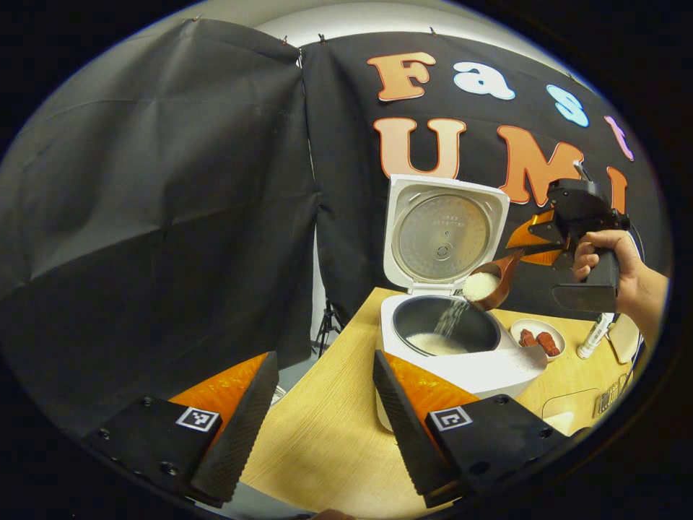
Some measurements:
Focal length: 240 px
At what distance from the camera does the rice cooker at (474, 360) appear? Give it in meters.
~0.249 meters
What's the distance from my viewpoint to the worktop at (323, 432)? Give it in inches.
~10.7 inches
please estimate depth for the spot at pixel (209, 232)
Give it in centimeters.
~51.1 centimeters
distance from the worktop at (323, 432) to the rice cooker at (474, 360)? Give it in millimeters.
~264 millimeters
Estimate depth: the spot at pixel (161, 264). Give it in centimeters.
~38.8 centimeters
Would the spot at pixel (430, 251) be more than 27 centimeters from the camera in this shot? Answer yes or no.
yes
